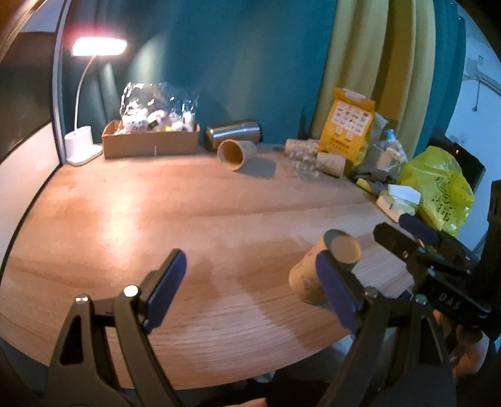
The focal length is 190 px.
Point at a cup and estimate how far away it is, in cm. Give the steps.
Location: (234, 153)
Endpoints: (221, 163), (248, 140)
Size in pixels = √((248 − 221)² + (163 − 140)²) = 35 px
Real size ≈ 8.4 cm
Depth = focal length × real size / size in pixels = 190 × 8.4 / 35 = 45.6 cm
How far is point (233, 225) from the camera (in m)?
0.302
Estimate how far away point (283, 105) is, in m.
0.576
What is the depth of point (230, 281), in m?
0.223
